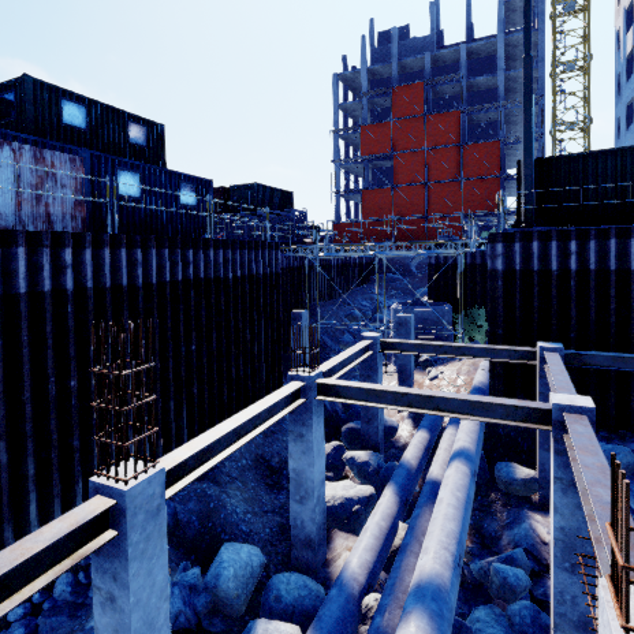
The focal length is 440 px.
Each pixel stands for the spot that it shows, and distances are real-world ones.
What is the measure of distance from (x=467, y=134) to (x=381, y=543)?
2173 inches

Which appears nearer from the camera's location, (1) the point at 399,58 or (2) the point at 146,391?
(2) the point at 146,391

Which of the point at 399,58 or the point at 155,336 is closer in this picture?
the point at 155,336

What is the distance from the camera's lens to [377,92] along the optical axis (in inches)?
2075

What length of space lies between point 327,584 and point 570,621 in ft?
14.3

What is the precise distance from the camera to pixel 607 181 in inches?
564

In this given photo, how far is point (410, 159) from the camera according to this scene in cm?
5142

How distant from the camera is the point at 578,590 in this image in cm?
802

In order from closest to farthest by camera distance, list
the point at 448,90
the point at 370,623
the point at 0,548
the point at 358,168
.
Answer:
the point at 370,623, the point at 0,548, the point at 448,90, the point at 358,168

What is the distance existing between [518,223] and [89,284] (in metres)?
13.3

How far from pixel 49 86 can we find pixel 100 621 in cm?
1484

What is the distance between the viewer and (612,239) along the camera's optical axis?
43.5 ft

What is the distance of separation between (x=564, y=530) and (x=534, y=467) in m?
6.44

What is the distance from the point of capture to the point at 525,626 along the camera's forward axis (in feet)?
29.8

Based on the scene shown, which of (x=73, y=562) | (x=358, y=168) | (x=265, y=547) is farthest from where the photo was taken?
(x=358, y=168)

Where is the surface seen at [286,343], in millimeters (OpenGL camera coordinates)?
(-1967, -1479, -27144)

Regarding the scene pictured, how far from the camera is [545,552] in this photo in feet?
37.3

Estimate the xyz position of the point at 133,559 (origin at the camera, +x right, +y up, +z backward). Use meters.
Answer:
(-2.08, -2.69, -5.11)

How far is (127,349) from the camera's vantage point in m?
10.7

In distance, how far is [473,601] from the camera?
10.5 meters

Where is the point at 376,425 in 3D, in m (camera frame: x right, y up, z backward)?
(1.83, -3.34, -14.44)

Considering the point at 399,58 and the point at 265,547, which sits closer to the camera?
the point at 265,547

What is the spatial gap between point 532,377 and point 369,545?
8.23 meters
